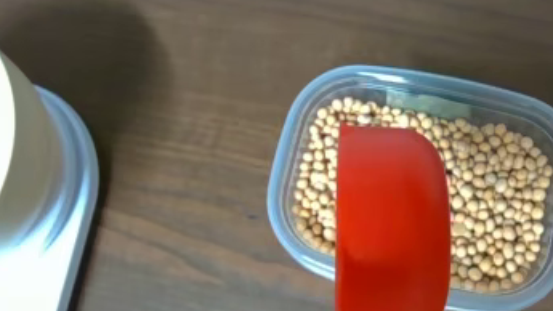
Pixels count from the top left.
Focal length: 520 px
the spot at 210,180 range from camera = 36.8 cm
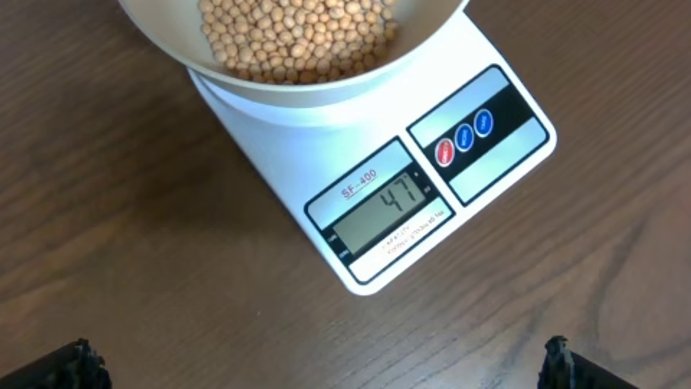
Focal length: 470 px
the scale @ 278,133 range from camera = 25.9 cm
